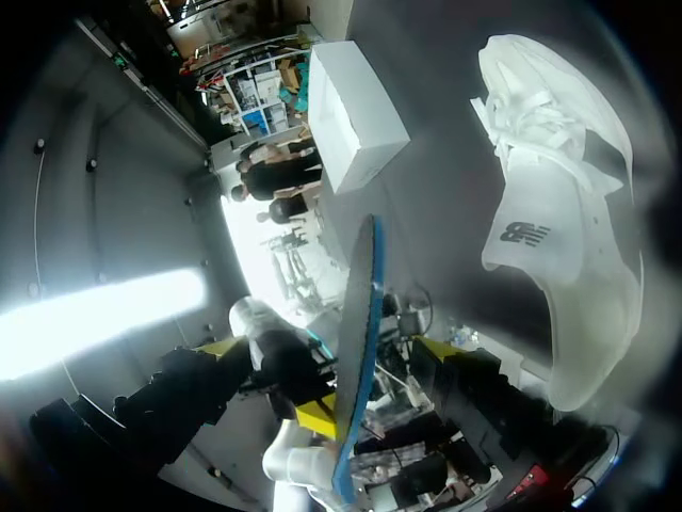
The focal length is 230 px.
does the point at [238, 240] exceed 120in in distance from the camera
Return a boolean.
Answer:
true
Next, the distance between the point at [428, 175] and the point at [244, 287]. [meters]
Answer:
4.607
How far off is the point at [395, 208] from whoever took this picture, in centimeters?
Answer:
54.3
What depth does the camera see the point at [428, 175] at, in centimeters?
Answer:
34.9
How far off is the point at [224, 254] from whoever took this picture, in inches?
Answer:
169.5
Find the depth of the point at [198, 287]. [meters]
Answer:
3.389
